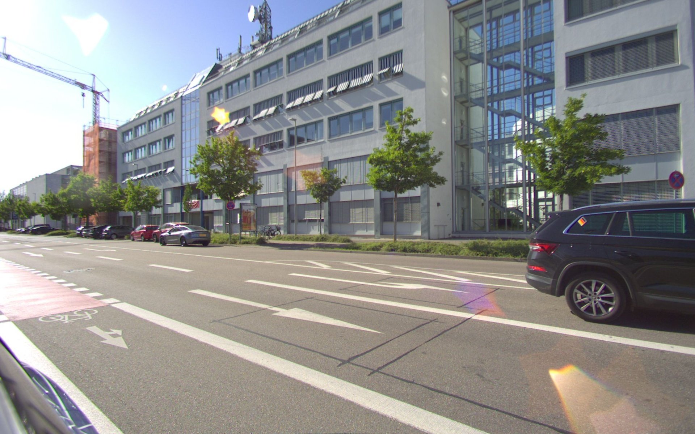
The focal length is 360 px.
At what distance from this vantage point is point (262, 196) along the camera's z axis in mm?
37475

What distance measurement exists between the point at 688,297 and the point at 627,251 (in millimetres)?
781

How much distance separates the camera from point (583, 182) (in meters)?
16.1

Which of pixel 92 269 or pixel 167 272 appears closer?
pixel 167 272

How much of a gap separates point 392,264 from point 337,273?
309 cm

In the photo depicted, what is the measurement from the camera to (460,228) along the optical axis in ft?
97.1

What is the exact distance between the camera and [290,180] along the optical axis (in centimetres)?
3458

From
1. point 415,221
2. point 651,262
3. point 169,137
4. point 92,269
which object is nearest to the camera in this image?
point 651,262

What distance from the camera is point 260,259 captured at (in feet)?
48.0

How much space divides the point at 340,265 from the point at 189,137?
4264 centimetres

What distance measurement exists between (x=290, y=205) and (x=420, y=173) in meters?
19.8

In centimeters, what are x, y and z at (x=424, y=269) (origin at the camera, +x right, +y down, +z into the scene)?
(247, 158, 1091)

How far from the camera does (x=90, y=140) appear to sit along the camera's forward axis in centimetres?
7007

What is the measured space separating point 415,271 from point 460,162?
21.8 meters

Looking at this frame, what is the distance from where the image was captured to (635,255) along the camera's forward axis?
4696 mm

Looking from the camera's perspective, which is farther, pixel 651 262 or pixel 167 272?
pixel 167 272

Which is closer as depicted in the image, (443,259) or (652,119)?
(443,259)

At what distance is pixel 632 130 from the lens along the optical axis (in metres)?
20.4

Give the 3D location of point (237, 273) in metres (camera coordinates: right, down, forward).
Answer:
(-3.16, 1.68, 10.87)

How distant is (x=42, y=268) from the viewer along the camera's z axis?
12933mm

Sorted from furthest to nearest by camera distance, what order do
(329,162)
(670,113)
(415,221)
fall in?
(329,162) → (415,221) → (670,113)

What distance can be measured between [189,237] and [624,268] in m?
23.8

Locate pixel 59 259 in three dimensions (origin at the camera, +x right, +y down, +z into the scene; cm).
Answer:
(-1319, 196, 1684)
